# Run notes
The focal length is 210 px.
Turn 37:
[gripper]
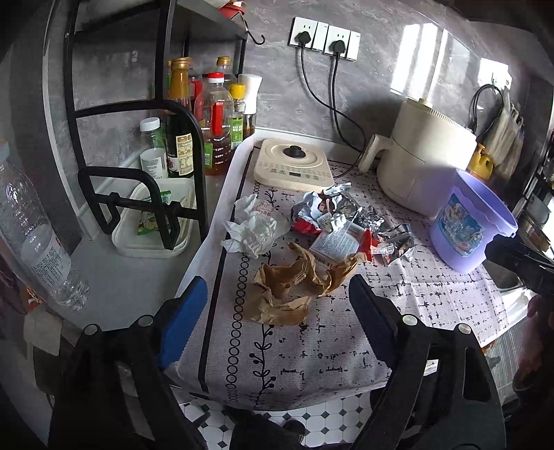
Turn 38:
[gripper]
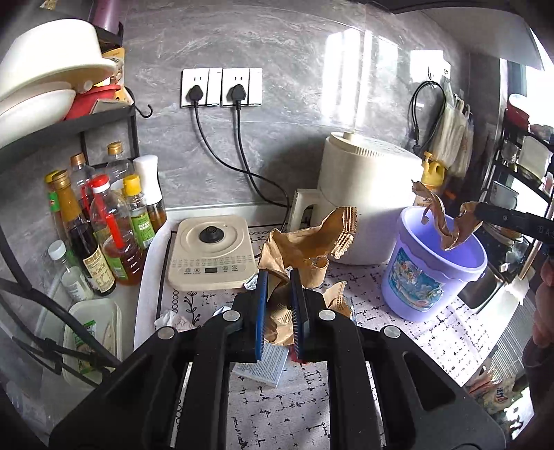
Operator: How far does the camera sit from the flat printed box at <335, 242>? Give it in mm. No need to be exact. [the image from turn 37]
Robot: The depth is 313 mm.
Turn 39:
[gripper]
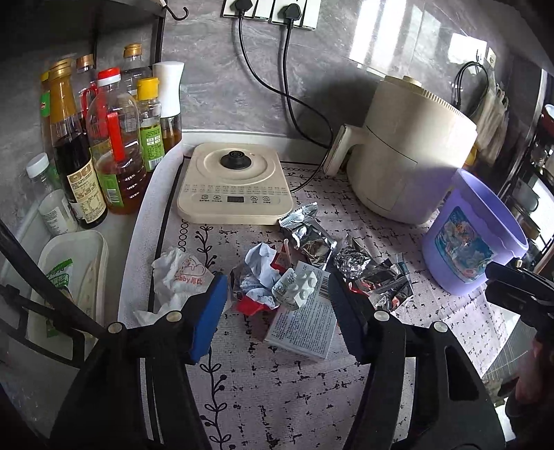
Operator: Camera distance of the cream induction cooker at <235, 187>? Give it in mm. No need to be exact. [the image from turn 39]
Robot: 325 mm.
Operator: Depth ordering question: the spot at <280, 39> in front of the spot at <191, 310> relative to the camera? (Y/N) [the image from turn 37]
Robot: N
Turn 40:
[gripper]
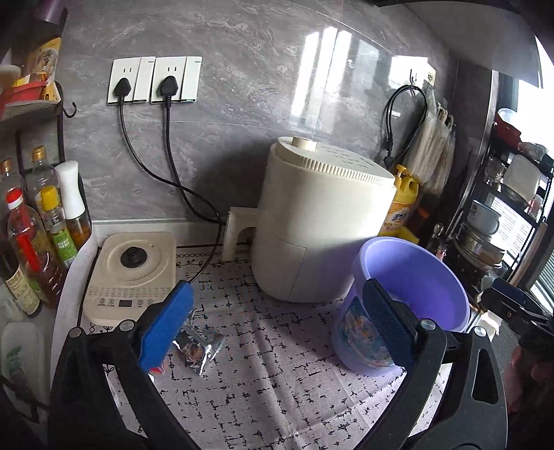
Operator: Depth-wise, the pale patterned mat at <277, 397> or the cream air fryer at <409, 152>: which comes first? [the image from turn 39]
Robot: The pale patterned mat sits closer.
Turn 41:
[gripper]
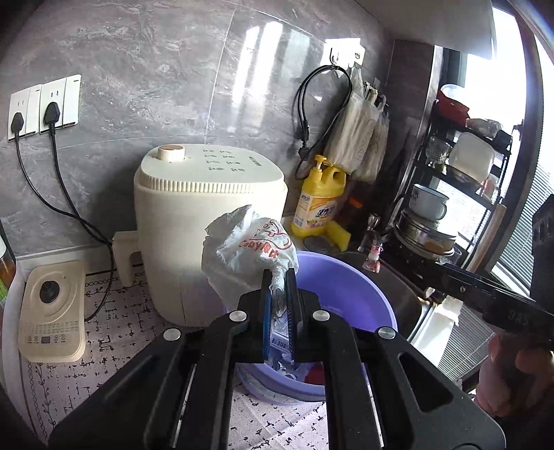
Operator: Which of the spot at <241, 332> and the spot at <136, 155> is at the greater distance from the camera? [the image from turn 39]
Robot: The spot at <136, 155> is the more distant one.
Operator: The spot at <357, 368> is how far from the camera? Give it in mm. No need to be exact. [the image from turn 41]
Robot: About 50 mm from the camera.
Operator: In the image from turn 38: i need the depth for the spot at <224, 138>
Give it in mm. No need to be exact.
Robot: Somewhere near 453 mm.
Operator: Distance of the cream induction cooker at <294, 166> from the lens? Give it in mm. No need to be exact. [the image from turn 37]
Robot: It's about 468 mm away.
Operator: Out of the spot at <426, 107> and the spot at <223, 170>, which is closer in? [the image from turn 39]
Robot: The spot at <426, 107> is closer to the camera.
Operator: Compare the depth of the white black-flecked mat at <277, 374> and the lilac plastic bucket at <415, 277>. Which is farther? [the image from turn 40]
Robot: It's the lilac plastic bucket.
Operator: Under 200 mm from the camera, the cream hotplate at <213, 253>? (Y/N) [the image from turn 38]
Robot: N
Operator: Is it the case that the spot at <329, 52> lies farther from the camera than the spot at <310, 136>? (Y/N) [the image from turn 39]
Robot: N
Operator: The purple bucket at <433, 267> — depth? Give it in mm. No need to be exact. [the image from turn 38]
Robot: The purple bucket at <433, 267> sits about 238 mm away.
